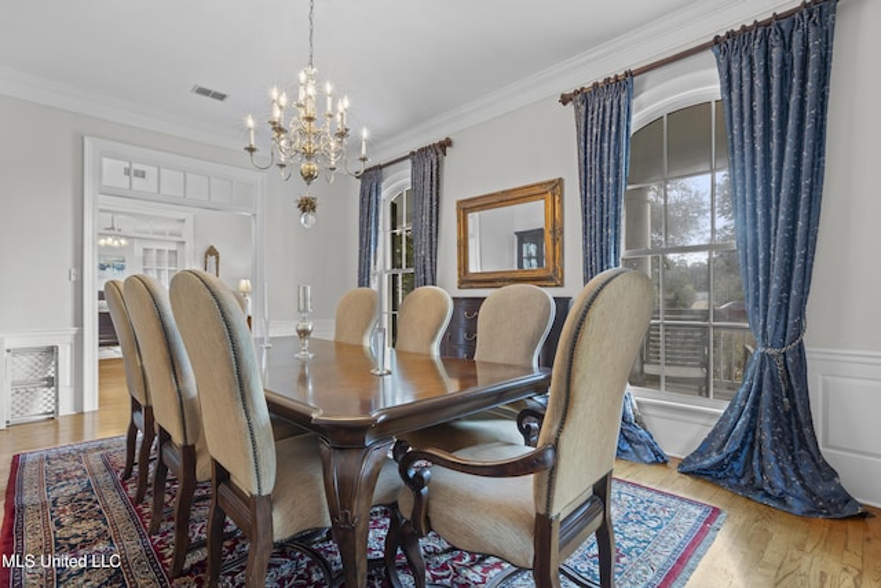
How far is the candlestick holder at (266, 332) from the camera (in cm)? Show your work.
Edges: (266, 315), (266, 349)
Actual size ≈ 20.7 cm
Size in pixels = 349 - 315 = 34 px
Focal length ≈ 440 px
Depth = focal length * actual size / size in pixels = 440 * 20.7 / 34 = 267.9 cm
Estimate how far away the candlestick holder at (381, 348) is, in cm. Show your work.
Edges: (378, 327), (384, 376)
Actual size ≈ 20.1 cm
Size in pixels = sqrt((384 - 378)^2 + (376 - 327)^2) = 49 px
Depth = focal length * actual size / size in pixels = 440 * 20.1 / 49 = 180.5 cm
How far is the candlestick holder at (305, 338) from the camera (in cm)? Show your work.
Edges: (304, 313), (304, 359)
Actual size ≈ 24.7 cm
Size in pixels = 359 - 313 = 46 px
Depth = focal length * actual size / size in pixels = 440 * 24.7 / 46 = 236.3 cm
